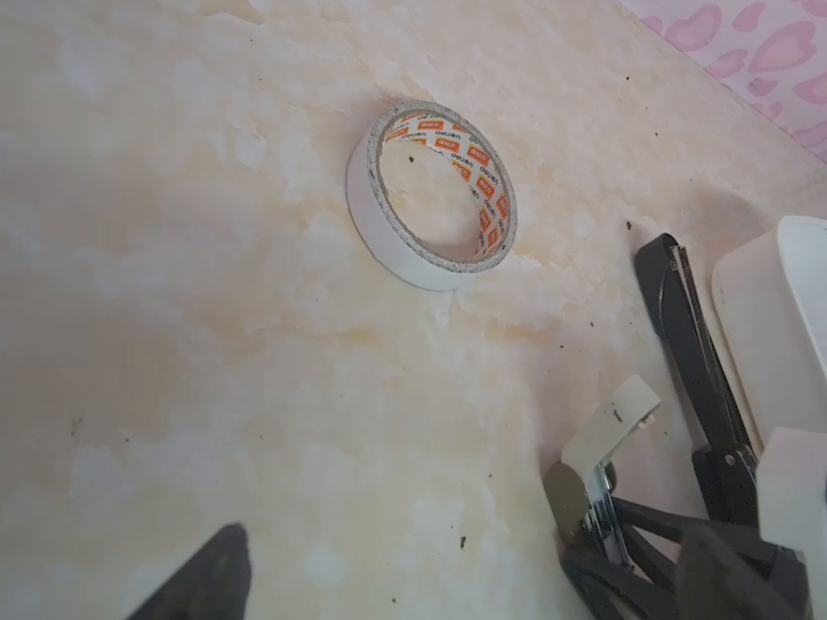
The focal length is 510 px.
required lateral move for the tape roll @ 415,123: left
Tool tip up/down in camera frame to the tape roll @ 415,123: up
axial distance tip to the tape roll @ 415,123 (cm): 21
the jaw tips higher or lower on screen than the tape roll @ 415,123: lower
